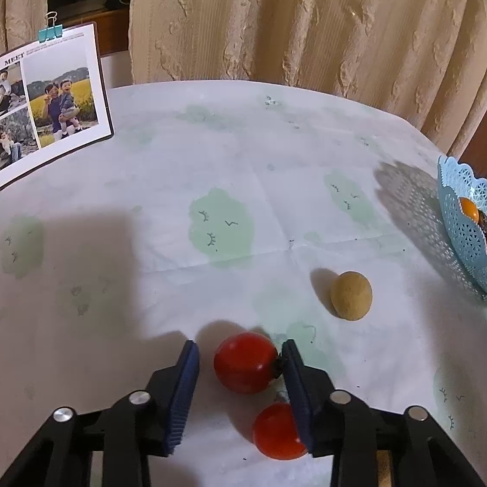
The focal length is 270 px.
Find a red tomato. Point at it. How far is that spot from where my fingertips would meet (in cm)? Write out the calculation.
Where the fingertips would meet: at (239, 348), depth ~ 13.1 cm
Red tomato: at (246, 357), depth ~ 10.9 cm
Forward = object depth - fingertip depth = 10.9 - 13.1 = -2.2 cm
Right of the fingertips ~ 0.3 cm
Down from the fingertips ~ -0.2 cm
Straight-line distance = sqrt(forward**2 + right**2 + down**2) = sqrt((-2.2)**2 + 0.3**2 + (-0.2)**2) = 2.2 cm
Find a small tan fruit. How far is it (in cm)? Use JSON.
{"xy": [351, 289], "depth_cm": 13.8}
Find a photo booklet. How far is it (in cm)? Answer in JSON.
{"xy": [43, 107], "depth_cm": 16.4}
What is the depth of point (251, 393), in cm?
11.8
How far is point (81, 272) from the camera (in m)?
0.143
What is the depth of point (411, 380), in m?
0.130
